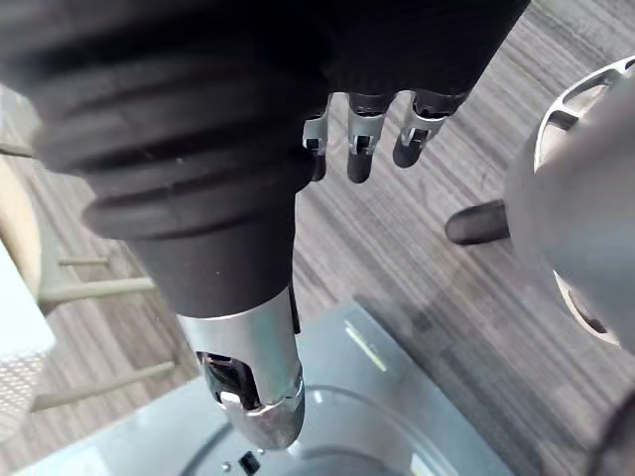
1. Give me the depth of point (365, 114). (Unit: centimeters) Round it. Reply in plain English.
Point (365, 114) appears at a camera distance of 14 centimeters.
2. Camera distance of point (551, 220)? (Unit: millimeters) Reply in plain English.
Seen from the camera, point (551, 220) lies at a depth of 169 millimeters.
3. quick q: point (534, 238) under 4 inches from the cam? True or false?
False
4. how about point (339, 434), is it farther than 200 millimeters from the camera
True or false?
True
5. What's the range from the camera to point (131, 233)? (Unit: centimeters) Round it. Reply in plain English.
The distance from the camera to point (131, 233) is 5 centimeters.
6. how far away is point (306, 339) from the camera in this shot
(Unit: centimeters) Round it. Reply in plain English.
From the viewpoint of this photo, point (306, 339) is 40 centimeters away.
